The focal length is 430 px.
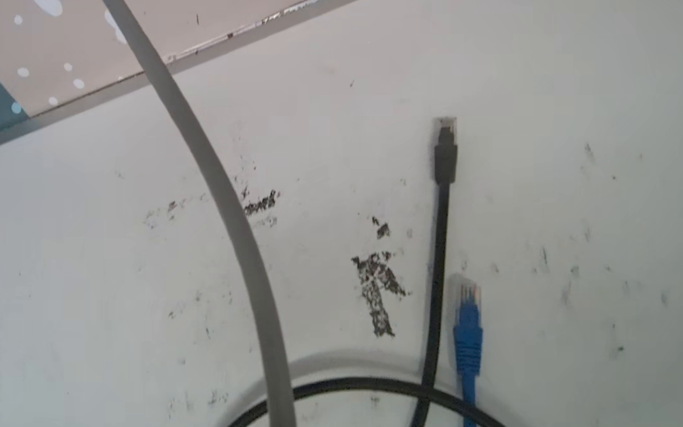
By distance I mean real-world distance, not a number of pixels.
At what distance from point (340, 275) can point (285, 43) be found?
0.19 m

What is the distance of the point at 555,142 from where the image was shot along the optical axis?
0.938 feet

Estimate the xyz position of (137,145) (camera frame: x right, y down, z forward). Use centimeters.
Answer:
(-15.7, -4.9, 31.3)

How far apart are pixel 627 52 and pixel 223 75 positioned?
0.28 m

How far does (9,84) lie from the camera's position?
1.111 ft

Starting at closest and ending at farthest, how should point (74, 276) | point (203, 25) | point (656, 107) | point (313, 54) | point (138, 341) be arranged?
point (138, 341) < point (74, 276) < point (656, 107) < point (313, 54) < point (203, 25)

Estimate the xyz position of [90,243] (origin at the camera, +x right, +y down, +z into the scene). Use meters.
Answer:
(-0.175, 0.020, 0.277)

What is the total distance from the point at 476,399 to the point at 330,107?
197mm

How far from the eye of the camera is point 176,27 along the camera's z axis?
1.194 feet

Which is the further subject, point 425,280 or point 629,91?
point 629,91

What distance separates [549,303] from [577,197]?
6.5 cm

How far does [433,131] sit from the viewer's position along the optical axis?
0.30 m

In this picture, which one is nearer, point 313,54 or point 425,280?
point 425,280

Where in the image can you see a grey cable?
[207,162]

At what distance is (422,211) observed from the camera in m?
0.27

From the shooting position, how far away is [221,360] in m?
0.24

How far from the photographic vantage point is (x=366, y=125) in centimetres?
30.4

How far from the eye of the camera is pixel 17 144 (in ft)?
1.06
